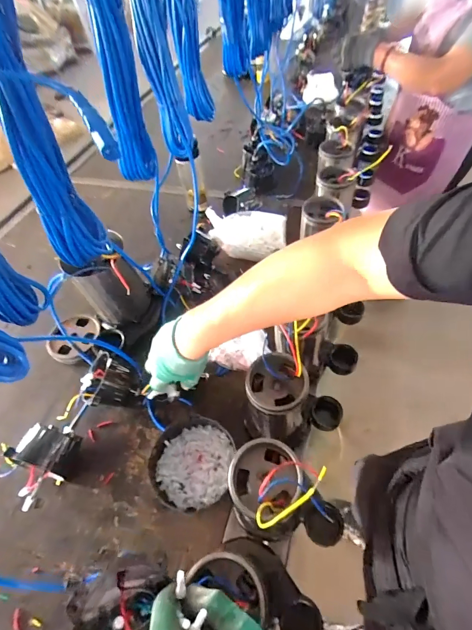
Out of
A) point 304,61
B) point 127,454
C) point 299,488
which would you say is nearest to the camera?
point 299,488

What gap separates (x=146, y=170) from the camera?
607mm

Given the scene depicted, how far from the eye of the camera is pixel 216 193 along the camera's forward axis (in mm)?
1019

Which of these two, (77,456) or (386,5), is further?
(386,5)

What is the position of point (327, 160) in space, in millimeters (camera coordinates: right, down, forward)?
(217, -366, 767)

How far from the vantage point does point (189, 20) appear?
566 millimetres

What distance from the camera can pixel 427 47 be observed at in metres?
0.885

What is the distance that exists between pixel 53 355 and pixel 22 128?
494 millimetres

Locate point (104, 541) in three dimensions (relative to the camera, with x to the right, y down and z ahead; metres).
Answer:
(-0.205, 0.356, 0.538)

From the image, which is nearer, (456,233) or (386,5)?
(456,233)

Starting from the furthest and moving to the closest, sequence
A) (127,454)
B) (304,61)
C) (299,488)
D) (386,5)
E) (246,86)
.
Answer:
(304,61) → (386,5) → (246,86) → (127,454) → (299,488)

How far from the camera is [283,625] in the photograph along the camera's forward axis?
0.440 m

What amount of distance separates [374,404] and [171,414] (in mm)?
894

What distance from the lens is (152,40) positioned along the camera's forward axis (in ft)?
1.726

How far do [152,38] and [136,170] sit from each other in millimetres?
201

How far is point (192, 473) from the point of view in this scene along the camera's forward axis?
57.3cm

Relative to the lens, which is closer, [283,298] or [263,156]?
[283,298]

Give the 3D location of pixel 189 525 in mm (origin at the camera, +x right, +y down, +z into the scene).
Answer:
(-73, 337, 542)

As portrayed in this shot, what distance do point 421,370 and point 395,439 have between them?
10.87 inches

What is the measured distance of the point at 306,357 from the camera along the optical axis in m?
0.643

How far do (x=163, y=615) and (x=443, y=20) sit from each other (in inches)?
50.36

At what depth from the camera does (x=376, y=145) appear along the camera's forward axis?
43.43 inches

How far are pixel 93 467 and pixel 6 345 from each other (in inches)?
12.62
